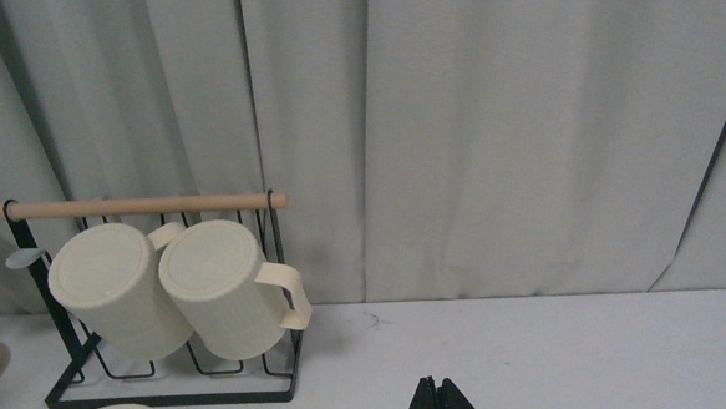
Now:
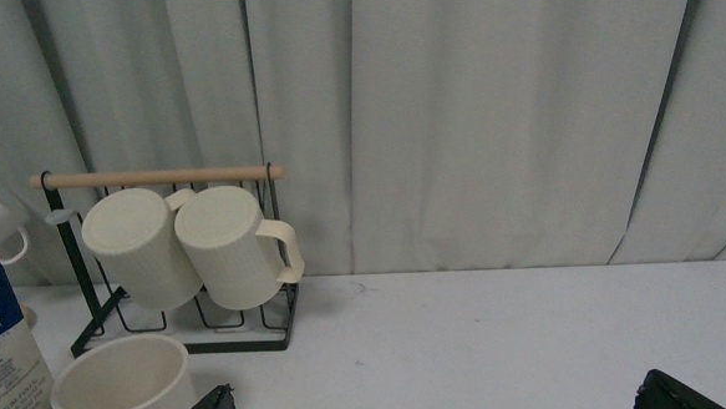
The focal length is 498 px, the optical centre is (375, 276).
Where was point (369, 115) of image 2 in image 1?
[386, 131]
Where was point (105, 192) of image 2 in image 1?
[81, 222]
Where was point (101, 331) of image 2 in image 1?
[80, 377]
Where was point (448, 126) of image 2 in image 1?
[478, 143]
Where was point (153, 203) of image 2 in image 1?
[133, 243]
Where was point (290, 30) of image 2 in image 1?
[295, 33]
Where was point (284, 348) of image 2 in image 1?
[289, 399]
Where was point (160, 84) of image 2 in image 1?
[142, 95]
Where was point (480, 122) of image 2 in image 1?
[515, 138]
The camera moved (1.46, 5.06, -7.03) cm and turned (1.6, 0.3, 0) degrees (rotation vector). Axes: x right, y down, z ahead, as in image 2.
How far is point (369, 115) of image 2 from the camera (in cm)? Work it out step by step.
Match in image 1: (386, 131)
Lens distortion: small
Without the rotation = (386, 131) rotated by (-1.6, -0.3, 0) degrees = (383, 146)
Shift in y = 146 - 115 = 31 px
Pixels from centre = 146 - 276 = -130 px
Depth = (focal length * move down - pixels from centre * move ahead) / shift = (498 * 5.06 - (-130) * (-7.03)) / 31 = (2519.88 - 913.9) / 31 = 1605.98 / 31 = 51.8 cm
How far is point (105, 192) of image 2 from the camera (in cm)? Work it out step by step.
Match in image 1: (81, 222)
Lens distortion: small
Without the rotation = (81, 222) rotated by (-1.6, -0.3, 0) degrees = (78, 236)
Shift in y = 236 - 192 = 44 px
Pixels from centre = 236 - 276 = -40 px
Depth = (focal length * move down - pixels from centre * move ahead) / shift = (498 * 5.06 - (-40) * (-7.03)) / 44 = (2519.88 - 281.2) / 44 = 2238.68 / 44 = 50.9 cm
